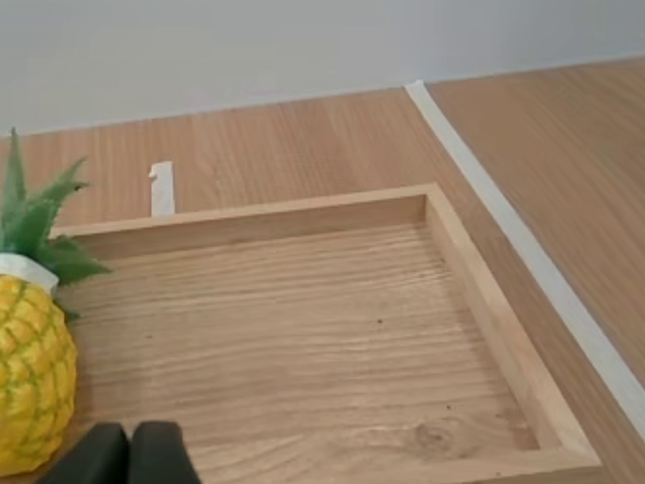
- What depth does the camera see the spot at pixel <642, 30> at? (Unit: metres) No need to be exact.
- Its depth is about 0.52 metres.
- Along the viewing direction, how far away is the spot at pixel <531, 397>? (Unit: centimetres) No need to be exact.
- The depth is 26 centimetres.
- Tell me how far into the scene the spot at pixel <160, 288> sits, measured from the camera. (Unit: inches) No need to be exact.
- It's roughly 13 inches from the lens.
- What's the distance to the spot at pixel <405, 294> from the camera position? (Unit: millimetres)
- It's roughly 321 millimetres from the lens.
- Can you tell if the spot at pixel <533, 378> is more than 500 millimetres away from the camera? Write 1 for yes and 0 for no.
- 0
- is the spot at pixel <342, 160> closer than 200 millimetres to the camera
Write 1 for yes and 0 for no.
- 0
